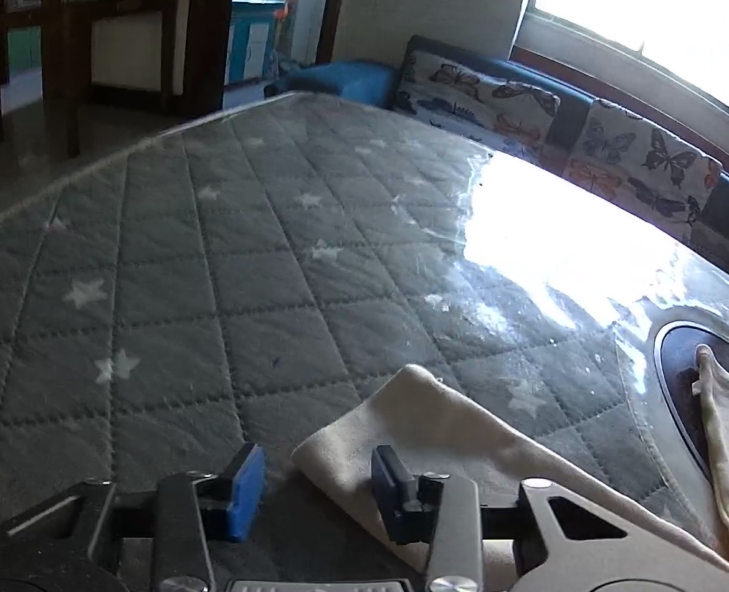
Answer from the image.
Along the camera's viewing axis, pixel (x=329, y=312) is 253 millimetres out.
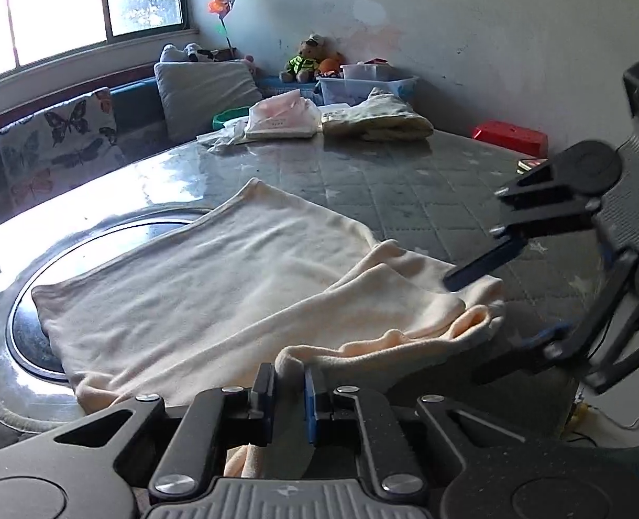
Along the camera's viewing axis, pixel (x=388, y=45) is 1745 millimetres out.
